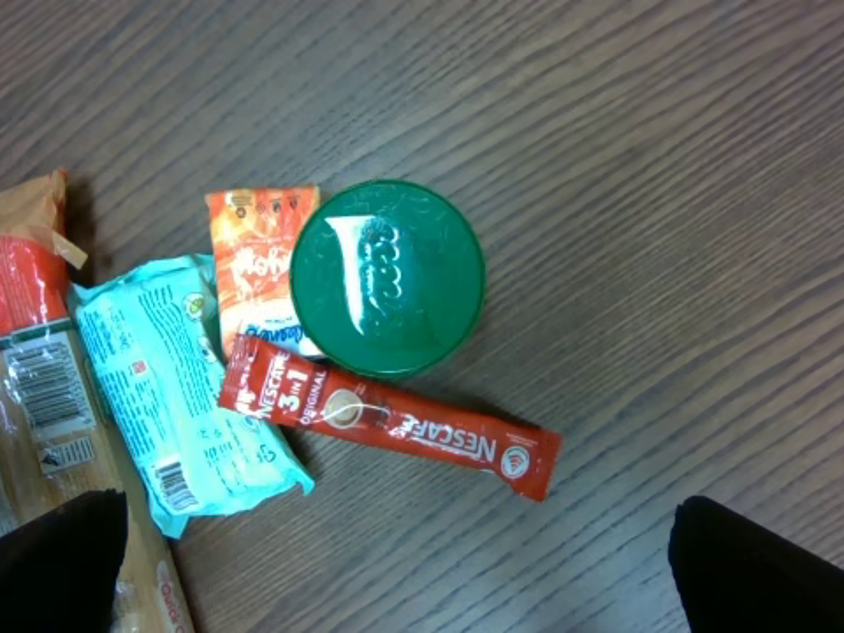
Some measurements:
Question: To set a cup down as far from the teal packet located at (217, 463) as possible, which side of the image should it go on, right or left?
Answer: Right.

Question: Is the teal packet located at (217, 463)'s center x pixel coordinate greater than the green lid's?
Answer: No.

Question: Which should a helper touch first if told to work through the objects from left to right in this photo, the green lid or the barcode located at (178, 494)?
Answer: The barcode.

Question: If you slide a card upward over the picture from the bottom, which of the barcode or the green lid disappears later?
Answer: The green lid.

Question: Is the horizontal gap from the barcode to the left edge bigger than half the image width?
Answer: No.

